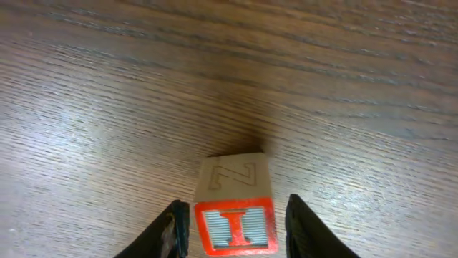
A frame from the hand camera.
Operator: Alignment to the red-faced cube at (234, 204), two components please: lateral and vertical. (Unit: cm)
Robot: right: 0.3 centimetres and up: 1.1 centimetres
